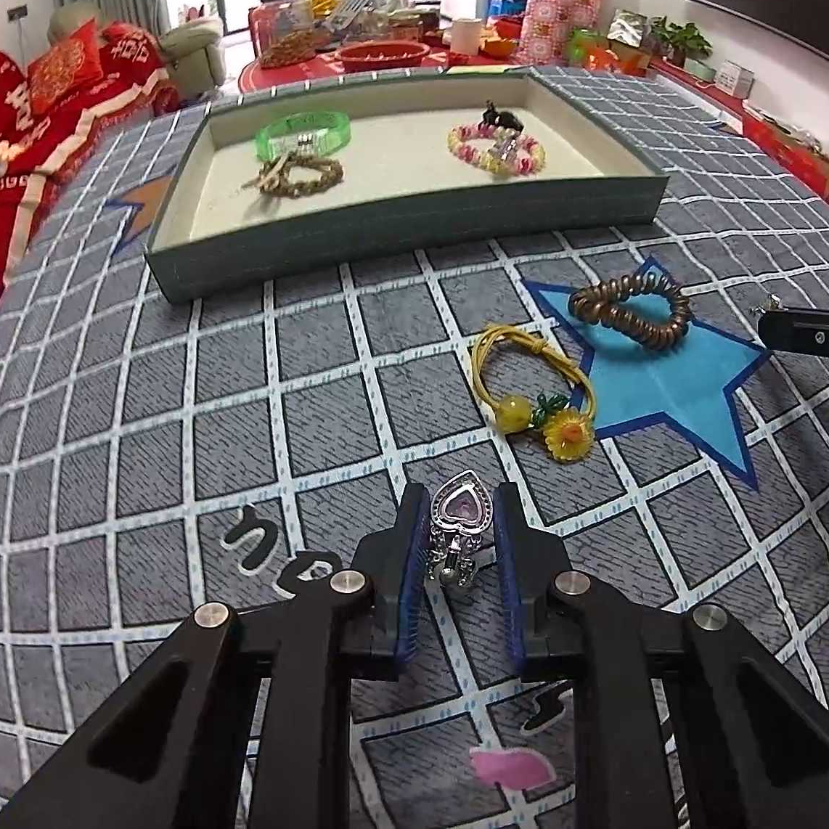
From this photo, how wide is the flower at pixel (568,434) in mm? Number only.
19
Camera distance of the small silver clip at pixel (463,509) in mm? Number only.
136
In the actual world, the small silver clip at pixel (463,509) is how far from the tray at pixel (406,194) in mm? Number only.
140
